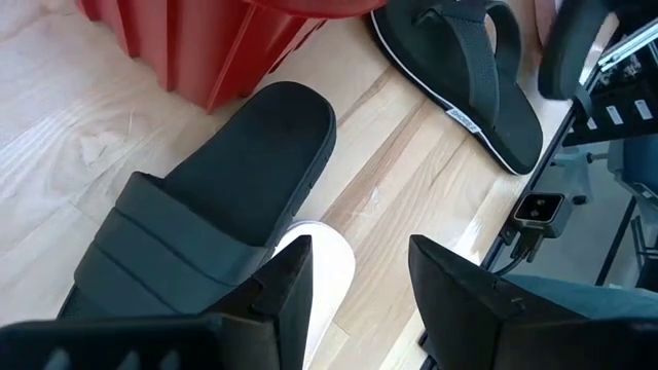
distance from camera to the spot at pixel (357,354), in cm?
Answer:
approximately 30.3 cm
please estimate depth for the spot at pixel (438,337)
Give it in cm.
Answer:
approximately 8.5 cm
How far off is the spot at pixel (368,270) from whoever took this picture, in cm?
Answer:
approximately 31.2 cm
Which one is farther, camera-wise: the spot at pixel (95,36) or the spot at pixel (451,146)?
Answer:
the spot at pixel (451,146)
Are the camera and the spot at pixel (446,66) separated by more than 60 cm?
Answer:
no
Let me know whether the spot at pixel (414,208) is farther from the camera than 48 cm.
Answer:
no
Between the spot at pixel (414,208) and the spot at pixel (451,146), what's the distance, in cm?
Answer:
approximately 8.6 cm
